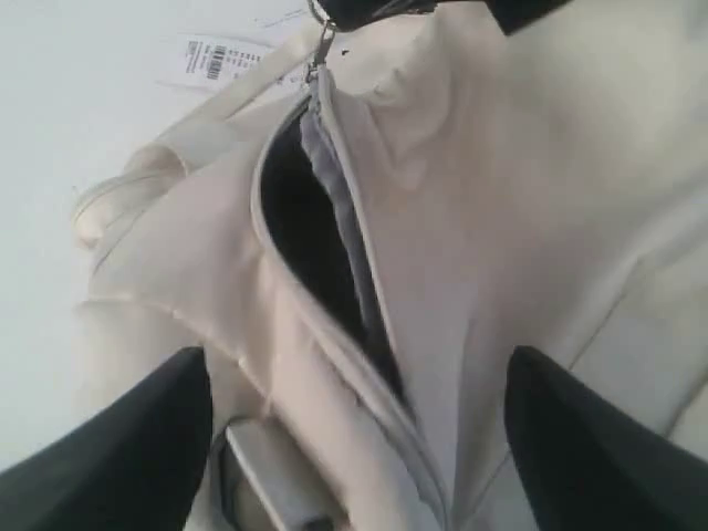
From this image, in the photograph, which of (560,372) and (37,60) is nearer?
(560,372)

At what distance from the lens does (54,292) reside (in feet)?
1.18

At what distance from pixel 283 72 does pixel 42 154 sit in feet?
0.61

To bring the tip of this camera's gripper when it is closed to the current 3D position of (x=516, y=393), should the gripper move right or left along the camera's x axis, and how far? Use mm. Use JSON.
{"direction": "right", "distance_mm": 32}

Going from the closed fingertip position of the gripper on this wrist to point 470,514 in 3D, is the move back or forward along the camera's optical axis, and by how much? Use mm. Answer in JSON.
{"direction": "forward", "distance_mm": 121}

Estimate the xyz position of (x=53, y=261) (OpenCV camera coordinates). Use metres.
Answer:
(-0.200, 0.014, 0.369)

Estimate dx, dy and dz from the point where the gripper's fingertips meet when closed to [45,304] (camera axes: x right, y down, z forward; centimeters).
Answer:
(-20.0, 1.0, 23.7)

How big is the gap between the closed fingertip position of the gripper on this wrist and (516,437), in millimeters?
34

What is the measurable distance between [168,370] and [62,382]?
282 millimetres

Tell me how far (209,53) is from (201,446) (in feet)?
1.28

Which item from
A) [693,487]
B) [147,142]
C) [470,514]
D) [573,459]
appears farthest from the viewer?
[147,142]

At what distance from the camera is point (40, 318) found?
0.35 meters

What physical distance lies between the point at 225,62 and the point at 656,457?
0.43 metres

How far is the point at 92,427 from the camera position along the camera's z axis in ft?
0.28

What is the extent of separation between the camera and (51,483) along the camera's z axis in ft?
0.23

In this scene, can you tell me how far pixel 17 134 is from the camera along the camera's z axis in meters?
0.41

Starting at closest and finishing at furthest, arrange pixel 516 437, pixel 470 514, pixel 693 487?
pixel 693 487
pixel 516 437
pixel 470 514

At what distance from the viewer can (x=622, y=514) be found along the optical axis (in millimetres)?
72

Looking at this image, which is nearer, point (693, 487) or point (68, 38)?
point (693, 487)

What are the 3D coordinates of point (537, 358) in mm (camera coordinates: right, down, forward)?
(36, 23, 108)

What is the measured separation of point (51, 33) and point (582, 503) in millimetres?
503

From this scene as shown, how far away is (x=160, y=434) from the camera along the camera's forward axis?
0.09m

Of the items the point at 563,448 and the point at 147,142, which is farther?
the point at 147,142

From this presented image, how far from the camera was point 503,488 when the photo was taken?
243mm

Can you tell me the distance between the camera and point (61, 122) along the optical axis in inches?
16.28

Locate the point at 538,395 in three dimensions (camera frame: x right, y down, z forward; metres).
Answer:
(0.034, 0.028, 0.101)
